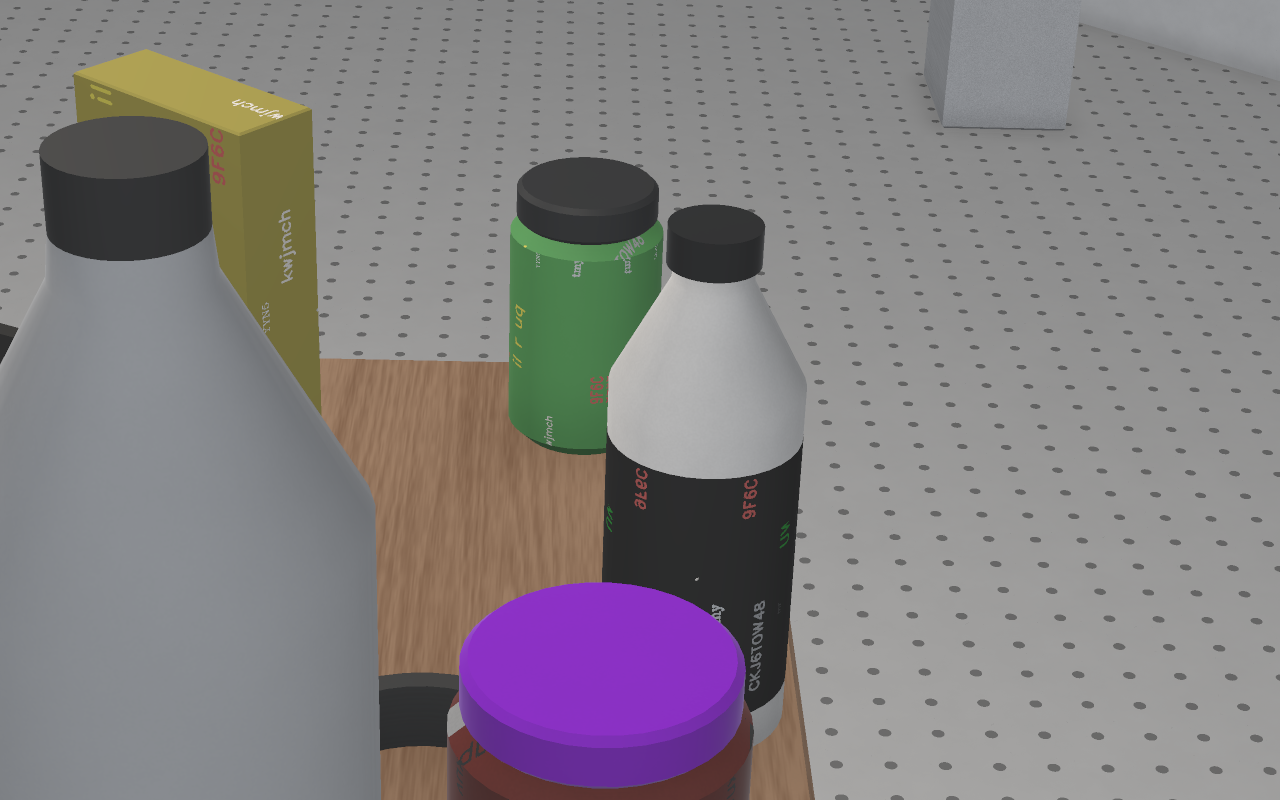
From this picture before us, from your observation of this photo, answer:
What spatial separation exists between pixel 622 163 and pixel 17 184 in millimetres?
2348

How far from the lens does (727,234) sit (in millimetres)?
733

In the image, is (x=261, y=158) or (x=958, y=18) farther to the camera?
(x=958, y=18)

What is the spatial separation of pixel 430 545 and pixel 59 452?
1.558ft

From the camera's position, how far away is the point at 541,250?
930 mm

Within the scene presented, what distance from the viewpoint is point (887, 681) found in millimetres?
2224

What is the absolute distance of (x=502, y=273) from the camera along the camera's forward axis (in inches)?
116.88

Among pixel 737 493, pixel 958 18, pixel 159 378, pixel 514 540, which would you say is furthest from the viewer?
pixel 958 18

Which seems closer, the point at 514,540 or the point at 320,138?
the point at 514,540

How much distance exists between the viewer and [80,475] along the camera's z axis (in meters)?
0.43

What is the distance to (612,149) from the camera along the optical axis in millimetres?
3334

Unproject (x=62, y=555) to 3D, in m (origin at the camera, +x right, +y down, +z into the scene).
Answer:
(-0.104, 0.028, 0.435)

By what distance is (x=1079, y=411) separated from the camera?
8.869ft

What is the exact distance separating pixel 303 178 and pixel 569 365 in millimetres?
147

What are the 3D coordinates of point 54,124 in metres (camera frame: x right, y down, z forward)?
(-0.812, -0.382, 3.343)

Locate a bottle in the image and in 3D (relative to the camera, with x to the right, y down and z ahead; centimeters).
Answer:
(710,447), at (2.2, 1.5, 74.0)

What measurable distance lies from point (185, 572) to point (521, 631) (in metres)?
0.16

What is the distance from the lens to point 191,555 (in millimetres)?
437
